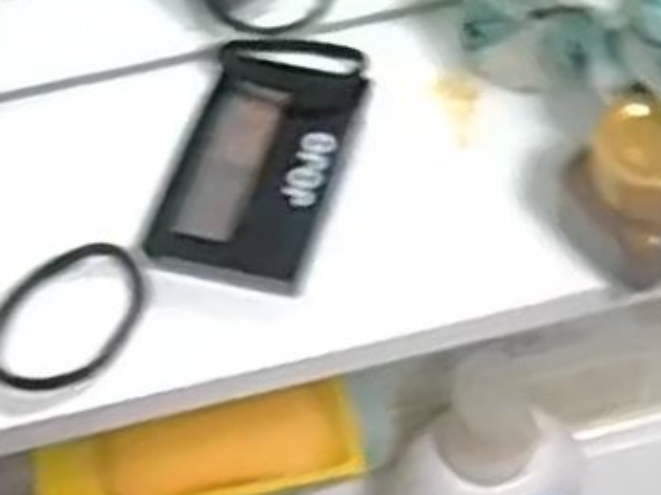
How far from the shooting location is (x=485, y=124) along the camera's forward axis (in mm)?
404

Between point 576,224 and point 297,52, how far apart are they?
0.348ft

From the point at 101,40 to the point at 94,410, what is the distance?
0.13m

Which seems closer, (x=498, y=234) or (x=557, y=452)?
(x=498, y=234)

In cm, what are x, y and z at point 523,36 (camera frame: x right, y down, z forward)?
(5.7, -6.2, 39.8)

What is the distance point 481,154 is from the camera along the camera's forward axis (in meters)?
0.40

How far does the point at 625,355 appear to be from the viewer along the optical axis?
0.73 meters

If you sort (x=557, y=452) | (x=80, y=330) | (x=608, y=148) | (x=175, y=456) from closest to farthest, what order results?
(x=608, y=148)
(x=80, y=330)
(x=175, y=456)
(x=557, y=452)

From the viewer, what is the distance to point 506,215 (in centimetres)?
39.4

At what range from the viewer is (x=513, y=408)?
0.61 metres

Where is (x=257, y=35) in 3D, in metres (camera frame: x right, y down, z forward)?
(-0.022, -0.066, 0.430)

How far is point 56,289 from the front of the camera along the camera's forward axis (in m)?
0.39

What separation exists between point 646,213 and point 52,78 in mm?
193

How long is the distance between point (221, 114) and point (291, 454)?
20.2 cm

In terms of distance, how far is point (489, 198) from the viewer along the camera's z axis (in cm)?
39.6

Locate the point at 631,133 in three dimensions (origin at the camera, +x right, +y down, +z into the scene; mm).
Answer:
(77, -29, 345)

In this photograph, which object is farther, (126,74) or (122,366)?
(126,74)

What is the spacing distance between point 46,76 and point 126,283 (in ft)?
0.28

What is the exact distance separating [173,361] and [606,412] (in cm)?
41.6

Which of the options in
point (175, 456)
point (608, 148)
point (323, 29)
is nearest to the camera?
point (608, 148)

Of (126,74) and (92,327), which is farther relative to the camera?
(126,74)

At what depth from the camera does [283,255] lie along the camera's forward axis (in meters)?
0.38

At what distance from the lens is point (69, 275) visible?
389 millimetres
